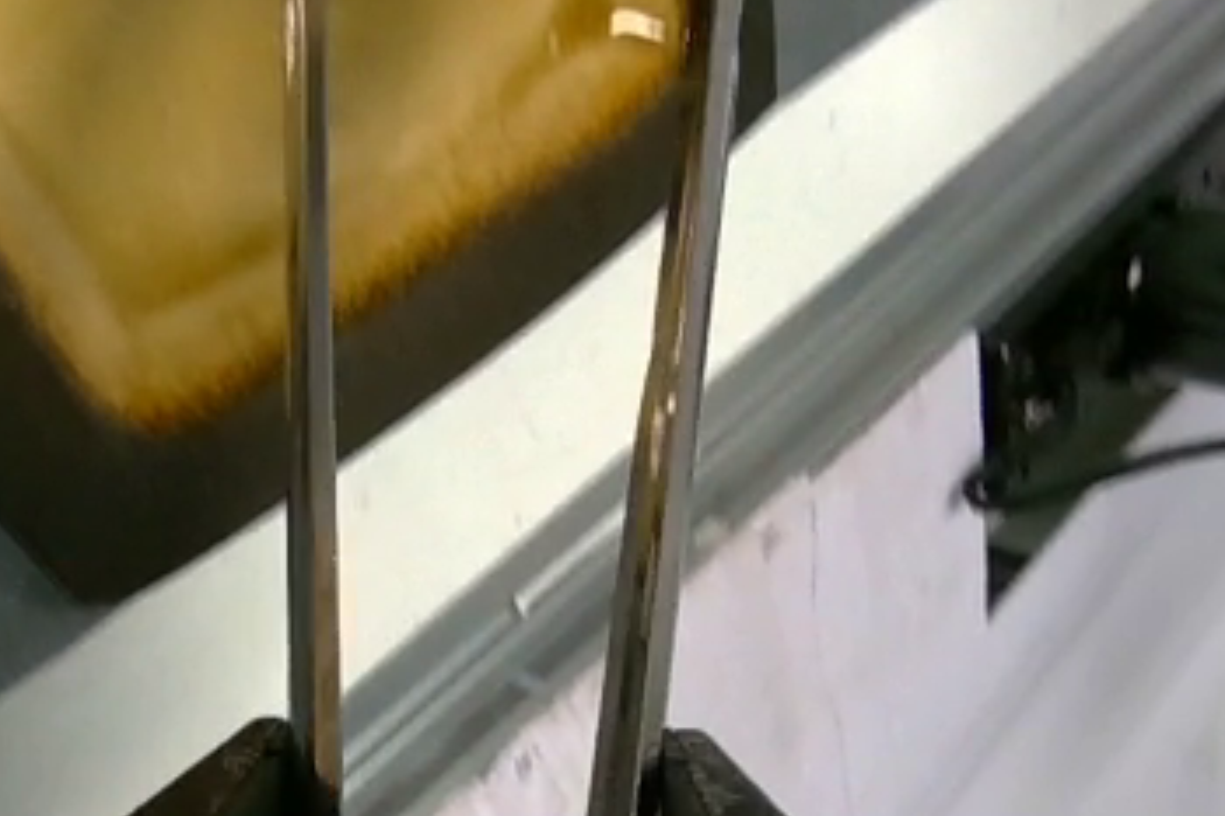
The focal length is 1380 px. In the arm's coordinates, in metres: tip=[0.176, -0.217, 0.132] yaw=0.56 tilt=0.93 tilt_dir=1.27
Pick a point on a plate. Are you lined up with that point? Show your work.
Plate: pixel (99, 309)
Spot straight below the gripper: (64, 568)
Offset right in the picture ≈ 0.016 m
Offset up in the picture ≈ 0.037 m
Picture right, in the arm's axes = (cos(yaw), sin(yaw)) = (cos(0.56), sin(0.56)) = (0.847, 0.531)
Picture up, in the arm's axes = (-sin(yaw), cos(yaw)) = (-0.531, 0.847)
Move = offset right × picture right + offset up × picture up = 0.016 × (0.847, 0.531) + 0.037 × (-0.531, 0.847) = (-0.006, 0.040) m
New position = tip + move = (0.176, -0.217) + (-0.006, 0.040) = (0.170, -0.177) m
Distance to move = √((-0.006)² + 0.040²) = 0.040 m
Lined up (within 0.02 m)? 0.040 ≥ 0.02, so no
